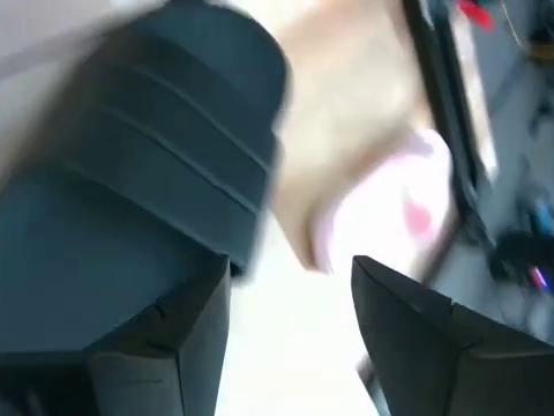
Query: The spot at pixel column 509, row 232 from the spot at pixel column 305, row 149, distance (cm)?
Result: 350.7 cm
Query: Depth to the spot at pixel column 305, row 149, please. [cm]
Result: 34.0 cm
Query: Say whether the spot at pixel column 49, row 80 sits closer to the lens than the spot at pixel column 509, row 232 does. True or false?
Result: true
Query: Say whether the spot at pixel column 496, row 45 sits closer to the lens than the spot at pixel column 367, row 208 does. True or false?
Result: false
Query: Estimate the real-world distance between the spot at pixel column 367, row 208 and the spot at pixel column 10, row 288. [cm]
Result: 30.7 cm
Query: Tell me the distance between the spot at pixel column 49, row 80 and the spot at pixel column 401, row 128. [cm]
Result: 37.7 cm
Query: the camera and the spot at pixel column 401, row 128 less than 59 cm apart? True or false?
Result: true
